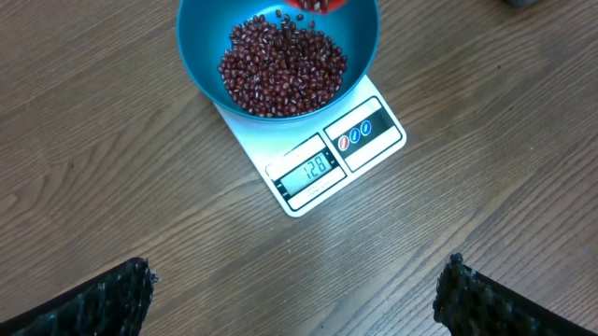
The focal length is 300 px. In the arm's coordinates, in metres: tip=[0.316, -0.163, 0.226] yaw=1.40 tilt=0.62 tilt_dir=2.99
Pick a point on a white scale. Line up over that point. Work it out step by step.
White scale: pixel (312, 153)
Spot straight below the gripper: (301, 236)
Gap right in the picture ≈ 0.011 m
Gap up in the picture ≈ 0.085 m
Picture right, in the arm's axes = (cos(yaw), sin(yaw)) = (cos(1.40), sin(1.40)) = (0.170, 0.985)
Picture up, in the arm's axes = (-sin(yaw), cos(yaw)) = (-0.985, 0.170)
Move = gap right × picture right + gap up × picture up = 0.011 × (0.170, 0.985) + 0.085 × (-0.985, 0.170) = (-0.082, 0.025) m
New position = tip + move = (0.316, -0.163) + (-0.082, 0.025) = (0.234, -0.138) m
Length of the move = √((-0.082)² + 0.025²) = 0.086 m
Lined up before the move (within 0.02 m)? 0.086 ≥ 0.02, so no
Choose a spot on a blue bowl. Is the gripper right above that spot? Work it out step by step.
Blue bowl: pixel (208, 17)
Spot straight below the gripper: (301, 236)
Gap right in the picture ≈ -0.089 m
Gap up in the picture ≈ 0.203 m
Picture right, in the arm's axes = (cos(yaw), sin(yaw)) = (cos(1.40), sin(1.40)) = (0.170, 0.985)
Picture up, in the arm's axes = (-sin(yaw), cos(yaw)) = (-0.985, 0.170)
Move = gap right × picture right + gap up × picture up = -0.089 × (0.170, 0.985) + 0.203 × (-0.985, 0.170) = (-0.215, -0.053) m
New position = tip + move = (0.316, -0.163) + (-0.215, -0.053) = (0.101, -0.216) m
Length of the move = √((-0.215)² + (-0.053)²) = 0.221 m
Lined up (within 0.02 m)? 0.221 ≥ 0.02, so no
